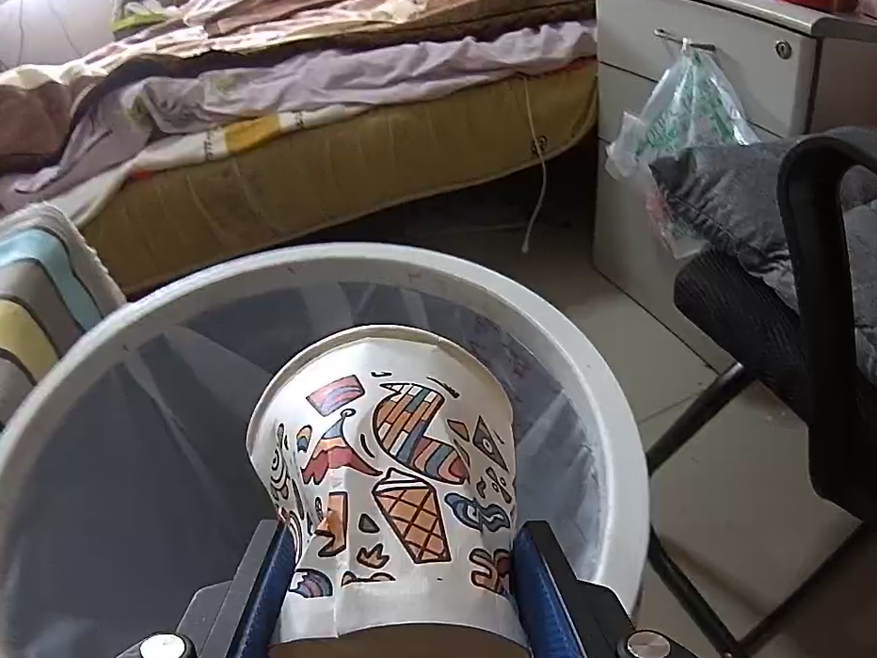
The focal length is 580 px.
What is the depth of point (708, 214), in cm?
37.6
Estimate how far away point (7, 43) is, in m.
1.901
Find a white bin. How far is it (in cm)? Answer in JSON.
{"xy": [298, 279], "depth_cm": 25.6}
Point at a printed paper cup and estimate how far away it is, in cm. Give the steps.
Position in the image: (388, 486)
Opposite edges: (293, 540), (517, 513)
Apparent size = √((517 - 293)² + (540 - 513)²) = 226 px
True size ≈ 4.3 cm
Depth = focal length × true size / apparent size = 580 × 4.3 / 226 = 11.0 cm
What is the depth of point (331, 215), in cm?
81.1
